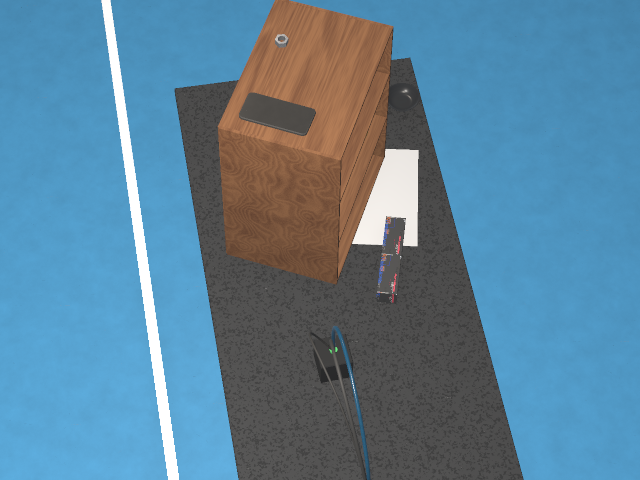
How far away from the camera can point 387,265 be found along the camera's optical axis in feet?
12.575

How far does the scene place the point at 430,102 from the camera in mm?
5268

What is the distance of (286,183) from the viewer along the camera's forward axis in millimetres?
3587

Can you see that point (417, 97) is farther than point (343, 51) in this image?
Yes

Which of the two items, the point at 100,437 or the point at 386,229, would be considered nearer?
the point at 386,229

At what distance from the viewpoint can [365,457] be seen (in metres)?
3.461

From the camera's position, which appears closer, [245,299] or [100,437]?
[245,299]

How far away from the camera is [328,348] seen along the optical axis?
12.068 feet

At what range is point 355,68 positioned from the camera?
359.6 cm

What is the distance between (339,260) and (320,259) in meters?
0.103

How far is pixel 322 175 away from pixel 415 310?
1.525ft

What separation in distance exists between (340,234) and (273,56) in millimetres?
424

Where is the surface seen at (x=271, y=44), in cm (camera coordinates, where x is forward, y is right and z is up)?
(363.1, -10.4, 42.0)

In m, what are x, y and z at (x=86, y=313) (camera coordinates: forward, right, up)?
(4.826, -0.666, -0.210)

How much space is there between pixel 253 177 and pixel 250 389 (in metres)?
0.469

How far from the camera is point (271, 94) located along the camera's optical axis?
3554 millimetres

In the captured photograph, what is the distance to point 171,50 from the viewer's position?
5.377 m
